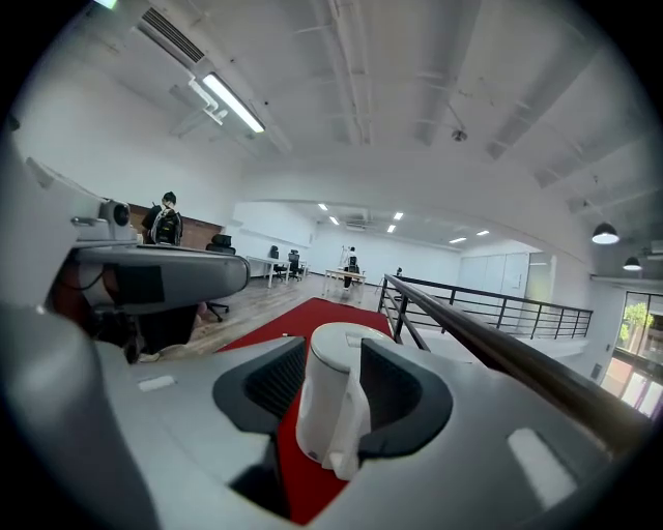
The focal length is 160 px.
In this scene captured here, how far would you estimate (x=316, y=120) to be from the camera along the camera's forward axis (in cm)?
200.7

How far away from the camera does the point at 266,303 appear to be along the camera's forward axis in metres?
2.71

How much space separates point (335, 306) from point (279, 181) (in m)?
2.83

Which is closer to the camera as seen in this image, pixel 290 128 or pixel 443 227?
pixel 290 128

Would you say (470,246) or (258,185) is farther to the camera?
(470,246)

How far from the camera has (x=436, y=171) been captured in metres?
2.14

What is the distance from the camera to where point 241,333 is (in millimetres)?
1580

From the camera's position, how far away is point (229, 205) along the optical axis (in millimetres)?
2958

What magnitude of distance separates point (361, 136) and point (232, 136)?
2.28 metres

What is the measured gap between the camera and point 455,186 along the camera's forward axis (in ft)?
6.83

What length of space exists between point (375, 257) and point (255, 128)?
5.44 meters

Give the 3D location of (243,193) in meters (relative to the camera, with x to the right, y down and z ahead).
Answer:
(-2.054, -1.551, 3.033)

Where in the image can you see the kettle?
(329, 415)

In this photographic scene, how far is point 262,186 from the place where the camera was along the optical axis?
2.90 metres

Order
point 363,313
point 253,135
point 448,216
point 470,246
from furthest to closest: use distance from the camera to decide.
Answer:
point 470,246
point 448,216
point 253,135
point 363,313

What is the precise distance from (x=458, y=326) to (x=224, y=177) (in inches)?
158.72

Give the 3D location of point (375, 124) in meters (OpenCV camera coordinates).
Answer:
(0.668, -2.279, 2.035)

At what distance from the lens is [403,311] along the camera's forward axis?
109.1 centimetres
